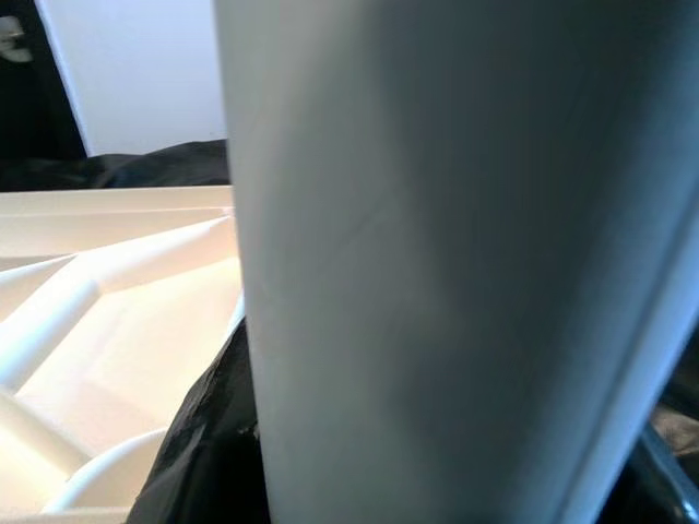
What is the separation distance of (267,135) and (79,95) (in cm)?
69.2

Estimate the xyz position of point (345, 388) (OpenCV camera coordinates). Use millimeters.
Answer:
(0, 18, 61)

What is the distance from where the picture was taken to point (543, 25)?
0.043 metres

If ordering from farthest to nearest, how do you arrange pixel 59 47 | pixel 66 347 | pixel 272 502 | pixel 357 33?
1. pixel 59 47
2. pixel 66 347
3. pixel 272 502
4. pixel 357 33

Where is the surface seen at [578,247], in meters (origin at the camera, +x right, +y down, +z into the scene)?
(0.026, -0.001, 0.050)

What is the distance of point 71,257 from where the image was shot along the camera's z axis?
316 mm

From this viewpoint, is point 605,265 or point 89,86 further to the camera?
point 89,86

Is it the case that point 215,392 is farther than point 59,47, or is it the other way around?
point 59,47

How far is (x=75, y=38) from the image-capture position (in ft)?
1.907

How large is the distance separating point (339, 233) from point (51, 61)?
28.12 inches

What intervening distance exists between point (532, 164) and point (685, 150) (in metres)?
0.017

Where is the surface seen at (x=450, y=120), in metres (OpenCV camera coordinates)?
(0.011, -0.015, 0.047)

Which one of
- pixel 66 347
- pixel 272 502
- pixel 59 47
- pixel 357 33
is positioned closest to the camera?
pixel 357 33

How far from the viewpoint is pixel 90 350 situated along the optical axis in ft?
0.752

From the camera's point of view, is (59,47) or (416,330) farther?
(59,47)

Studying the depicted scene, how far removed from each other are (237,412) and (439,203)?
4.3 cm

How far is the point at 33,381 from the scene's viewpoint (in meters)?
0.203

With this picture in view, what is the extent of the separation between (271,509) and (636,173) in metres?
0.068

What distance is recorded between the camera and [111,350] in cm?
23.0

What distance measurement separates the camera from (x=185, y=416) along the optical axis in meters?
0.068

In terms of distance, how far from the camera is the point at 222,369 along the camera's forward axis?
2.79 inches

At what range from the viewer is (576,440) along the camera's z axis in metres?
0.062
